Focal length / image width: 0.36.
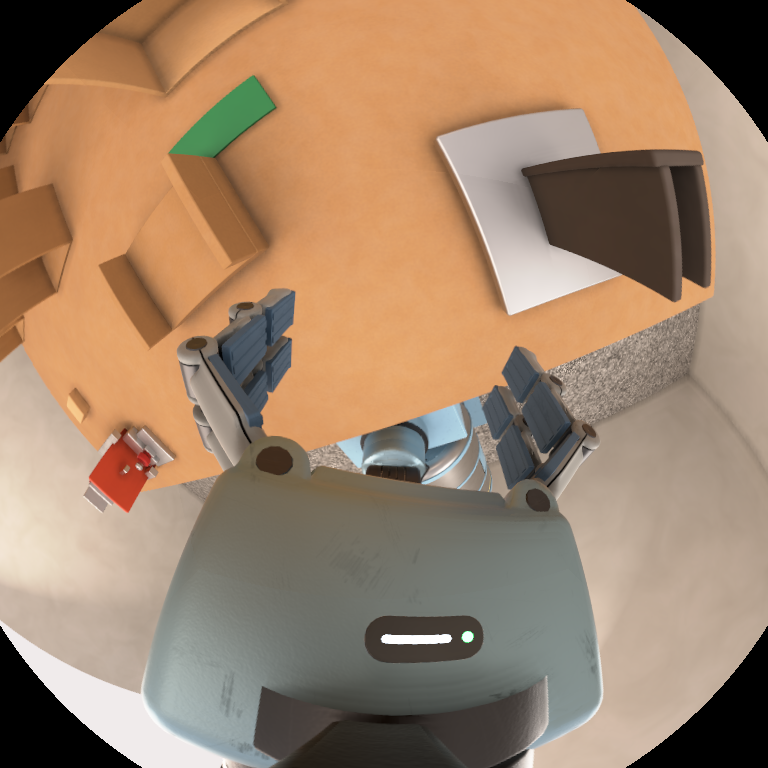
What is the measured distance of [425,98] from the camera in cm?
25.0

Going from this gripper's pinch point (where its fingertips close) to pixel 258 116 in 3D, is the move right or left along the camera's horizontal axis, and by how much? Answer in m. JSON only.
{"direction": "left", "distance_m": 0.214}

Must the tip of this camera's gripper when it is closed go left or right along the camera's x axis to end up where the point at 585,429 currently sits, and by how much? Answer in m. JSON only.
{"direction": "right", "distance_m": 0.070}

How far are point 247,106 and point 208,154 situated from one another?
11.0 cm

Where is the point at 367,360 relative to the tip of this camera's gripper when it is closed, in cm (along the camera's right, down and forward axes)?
(-4.1, -3.0, 39.2)

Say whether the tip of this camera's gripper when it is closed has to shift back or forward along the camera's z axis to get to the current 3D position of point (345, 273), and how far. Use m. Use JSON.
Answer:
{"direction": "forward", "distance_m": 0.291}

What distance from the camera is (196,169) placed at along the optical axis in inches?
9.97

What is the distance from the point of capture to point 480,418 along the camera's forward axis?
4.474ft

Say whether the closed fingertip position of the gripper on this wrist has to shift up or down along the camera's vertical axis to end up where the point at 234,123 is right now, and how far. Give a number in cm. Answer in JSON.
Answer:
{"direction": "up", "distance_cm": 42.3}

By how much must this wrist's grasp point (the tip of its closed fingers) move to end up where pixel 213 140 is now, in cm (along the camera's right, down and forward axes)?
(-30.6, -40.9, 12.5)

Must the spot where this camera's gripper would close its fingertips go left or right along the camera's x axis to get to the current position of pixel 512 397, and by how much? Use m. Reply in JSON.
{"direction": "right", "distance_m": 0.066}

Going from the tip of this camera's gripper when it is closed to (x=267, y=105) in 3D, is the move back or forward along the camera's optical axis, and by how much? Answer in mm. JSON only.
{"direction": "forward", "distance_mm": 99}

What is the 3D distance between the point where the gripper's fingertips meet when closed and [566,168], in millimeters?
294

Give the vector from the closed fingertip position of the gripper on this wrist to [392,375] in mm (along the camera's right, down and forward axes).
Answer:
(9, -1, 410)

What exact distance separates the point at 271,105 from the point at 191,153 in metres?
0.175

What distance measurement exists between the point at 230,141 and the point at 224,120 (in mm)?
50

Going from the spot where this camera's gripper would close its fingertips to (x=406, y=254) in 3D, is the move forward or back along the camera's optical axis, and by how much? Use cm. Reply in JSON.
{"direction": "forward", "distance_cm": 26.7}

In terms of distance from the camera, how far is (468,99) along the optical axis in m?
0.242

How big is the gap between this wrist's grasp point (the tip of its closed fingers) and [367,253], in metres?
0.337

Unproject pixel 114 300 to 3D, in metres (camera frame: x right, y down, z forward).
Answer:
(-0.524, -0.162, 0.328)
